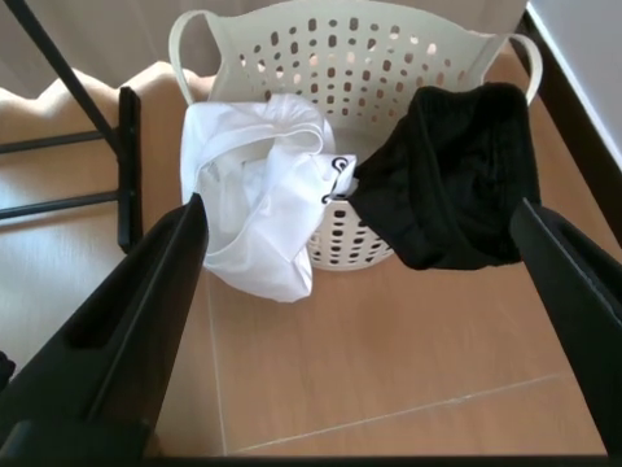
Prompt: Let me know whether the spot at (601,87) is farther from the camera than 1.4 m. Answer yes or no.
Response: No

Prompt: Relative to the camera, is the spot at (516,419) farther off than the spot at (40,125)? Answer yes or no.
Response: No

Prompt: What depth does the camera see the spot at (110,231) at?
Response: The camera sees the spot at (110,231) at a depth of 0.865 m.

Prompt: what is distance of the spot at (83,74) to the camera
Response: The range from the camera to the spot at (83,74) is 0.974 m.

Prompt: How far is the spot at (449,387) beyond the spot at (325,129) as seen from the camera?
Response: The distance from the camera to the spot at (449,387) exceeds that to the spot at (325,129) by 0.186 m.

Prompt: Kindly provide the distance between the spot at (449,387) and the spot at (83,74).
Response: Between the spot at (449,387) and the spot at (83,74), the distance is 1.014 m.

